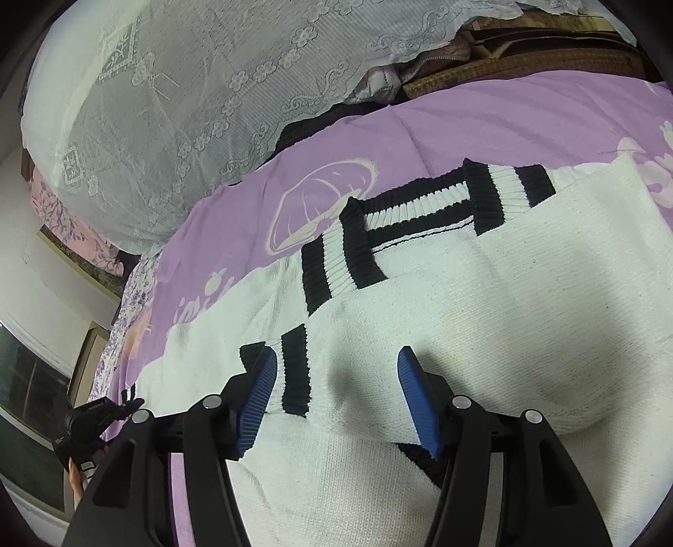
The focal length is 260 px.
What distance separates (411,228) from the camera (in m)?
0.193

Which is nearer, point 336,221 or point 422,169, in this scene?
point 422,169

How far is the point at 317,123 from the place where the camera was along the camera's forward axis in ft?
1.516

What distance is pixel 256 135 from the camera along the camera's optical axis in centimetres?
49.1

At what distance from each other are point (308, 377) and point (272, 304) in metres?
0.091

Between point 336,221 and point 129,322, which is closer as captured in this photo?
point 336,221

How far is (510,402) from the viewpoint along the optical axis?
0.089 m

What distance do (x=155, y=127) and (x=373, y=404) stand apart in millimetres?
726

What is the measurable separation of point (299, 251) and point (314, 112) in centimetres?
37.7

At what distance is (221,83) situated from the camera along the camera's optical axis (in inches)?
14.95

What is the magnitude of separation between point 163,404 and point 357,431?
0.827ft

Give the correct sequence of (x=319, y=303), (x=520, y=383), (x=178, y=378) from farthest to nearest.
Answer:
(x=178, y=378), (x=319, y=303), (x=520, y=383)

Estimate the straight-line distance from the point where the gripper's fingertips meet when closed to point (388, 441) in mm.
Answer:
52

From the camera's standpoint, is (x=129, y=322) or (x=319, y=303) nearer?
(x=319, y=303)

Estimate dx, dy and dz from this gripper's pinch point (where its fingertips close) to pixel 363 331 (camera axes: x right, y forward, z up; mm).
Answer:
(14, 29, 9)

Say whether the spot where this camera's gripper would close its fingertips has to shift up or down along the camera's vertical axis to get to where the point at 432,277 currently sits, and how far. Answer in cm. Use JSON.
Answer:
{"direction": "up", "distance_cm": 4.2}

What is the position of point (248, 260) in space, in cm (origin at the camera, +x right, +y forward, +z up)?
(-11.4, 31.3, 3.3)

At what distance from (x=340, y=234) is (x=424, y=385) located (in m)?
0.173

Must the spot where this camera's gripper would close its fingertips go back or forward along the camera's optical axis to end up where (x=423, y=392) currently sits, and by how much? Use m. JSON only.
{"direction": "back", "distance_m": 0.045}

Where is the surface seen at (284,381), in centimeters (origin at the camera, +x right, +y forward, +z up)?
(-3.8, 17.3, -6.7)

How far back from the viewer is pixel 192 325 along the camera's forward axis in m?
0.283

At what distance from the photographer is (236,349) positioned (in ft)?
0.735

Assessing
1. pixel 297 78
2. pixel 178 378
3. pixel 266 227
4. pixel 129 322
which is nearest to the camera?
pixel 178 378

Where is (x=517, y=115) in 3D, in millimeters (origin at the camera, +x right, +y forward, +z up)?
(174, 164, 166)

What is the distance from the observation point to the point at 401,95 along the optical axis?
1.272ft

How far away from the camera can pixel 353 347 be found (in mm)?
155

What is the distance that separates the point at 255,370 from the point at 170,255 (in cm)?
62.7
